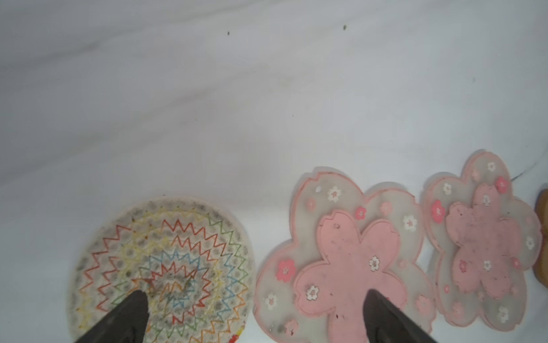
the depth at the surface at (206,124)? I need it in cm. 14.8
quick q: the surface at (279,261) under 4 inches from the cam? No
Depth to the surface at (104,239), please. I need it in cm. 12.1
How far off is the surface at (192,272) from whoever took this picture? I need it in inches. 5.4
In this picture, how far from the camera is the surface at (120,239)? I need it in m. 0.124
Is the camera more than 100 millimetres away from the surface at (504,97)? Yes
